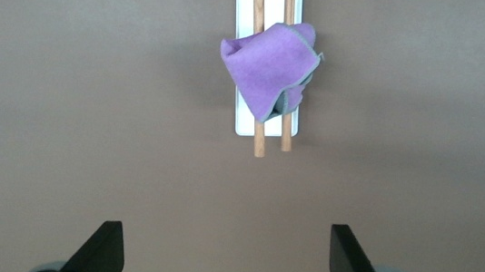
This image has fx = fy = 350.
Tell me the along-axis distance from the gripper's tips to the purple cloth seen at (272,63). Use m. 0.265
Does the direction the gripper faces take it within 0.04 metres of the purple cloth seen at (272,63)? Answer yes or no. No.
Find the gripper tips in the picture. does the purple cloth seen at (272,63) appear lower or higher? Higher.
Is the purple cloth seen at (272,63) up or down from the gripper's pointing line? up
